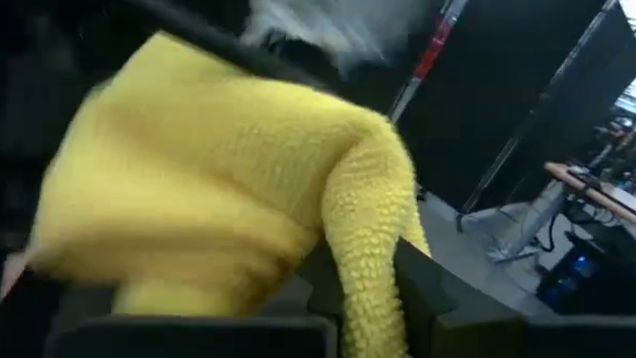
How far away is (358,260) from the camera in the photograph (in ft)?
0.255

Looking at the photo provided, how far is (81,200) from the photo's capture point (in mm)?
101

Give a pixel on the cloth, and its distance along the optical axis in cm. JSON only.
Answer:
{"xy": [370, 233], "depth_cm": 8.3}

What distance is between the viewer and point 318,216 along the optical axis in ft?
0.331

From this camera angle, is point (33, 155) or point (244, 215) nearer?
point (244, 215)

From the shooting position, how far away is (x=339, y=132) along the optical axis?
0.093 metres

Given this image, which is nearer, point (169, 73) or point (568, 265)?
point (169, 73)

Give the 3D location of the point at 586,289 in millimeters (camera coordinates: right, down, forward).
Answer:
(1698, 701, 2189)

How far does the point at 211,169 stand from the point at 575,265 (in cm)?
276.9

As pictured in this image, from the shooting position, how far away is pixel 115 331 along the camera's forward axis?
0.115ft

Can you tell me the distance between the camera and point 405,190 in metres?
0.091

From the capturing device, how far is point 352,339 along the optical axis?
0.071 metres

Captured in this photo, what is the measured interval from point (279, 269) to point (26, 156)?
0.373 feet

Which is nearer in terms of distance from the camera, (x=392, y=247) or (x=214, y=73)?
(x=392, y=247)

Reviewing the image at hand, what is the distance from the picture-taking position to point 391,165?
0.301 ft

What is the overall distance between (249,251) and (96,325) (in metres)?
0.067

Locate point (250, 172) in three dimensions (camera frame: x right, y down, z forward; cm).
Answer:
(-1.9, -0.2, 10.2)

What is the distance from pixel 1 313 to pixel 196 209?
0.090 metres
